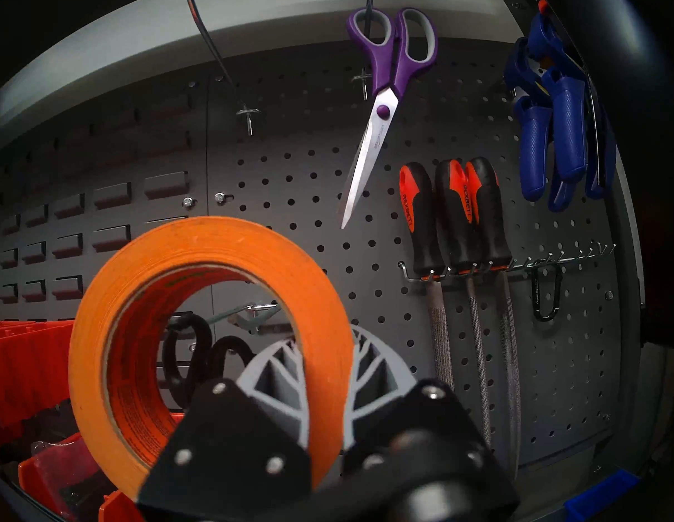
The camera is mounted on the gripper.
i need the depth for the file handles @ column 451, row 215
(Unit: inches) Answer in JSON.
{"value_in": 9.5}

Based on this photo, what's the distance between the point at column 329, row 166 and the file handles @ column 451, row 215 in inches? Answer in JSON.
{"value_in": 5.1}

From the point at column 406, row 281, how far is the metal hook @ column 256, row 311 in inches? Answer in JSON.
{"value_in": 5.9}

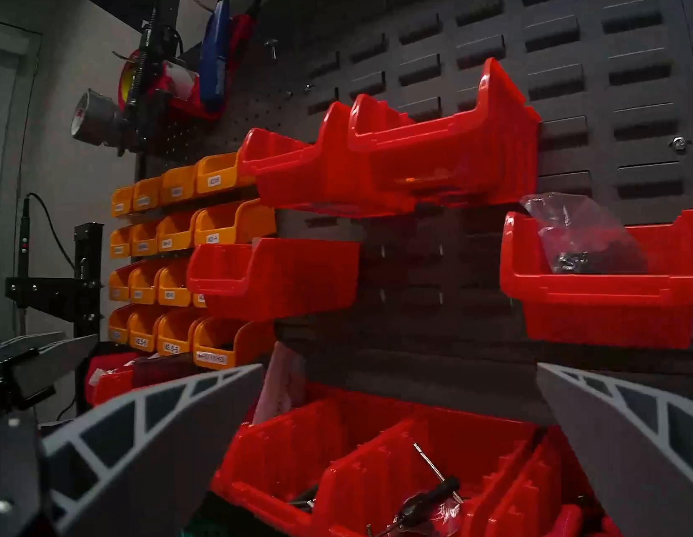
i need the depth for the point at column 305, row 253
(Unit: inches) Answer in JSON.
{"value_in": 15.7}

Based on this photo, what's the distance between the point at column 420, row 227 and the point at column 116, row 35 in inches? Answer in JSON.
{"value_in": 60.3}

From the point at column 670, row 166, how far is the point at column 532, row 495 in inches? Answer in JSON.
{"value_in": 10.7}

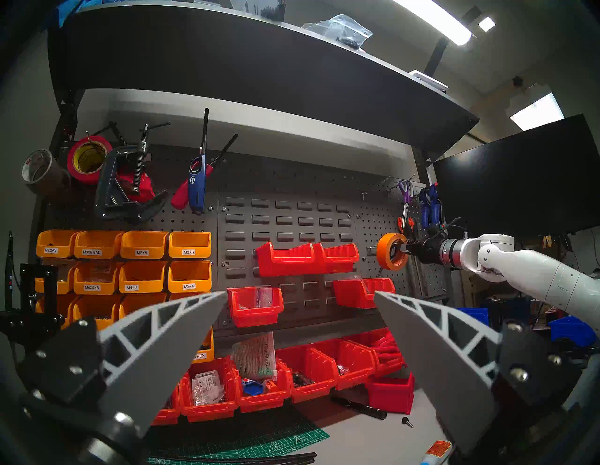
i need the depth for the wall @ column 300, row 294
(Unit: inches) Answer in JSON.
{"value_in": 26.1}

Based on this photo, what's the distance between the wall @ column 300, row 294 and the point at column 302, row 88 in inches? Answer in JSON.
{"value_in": 24.6}

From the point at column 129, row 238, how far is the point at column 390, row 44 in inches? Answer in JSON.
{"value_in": 63.2}

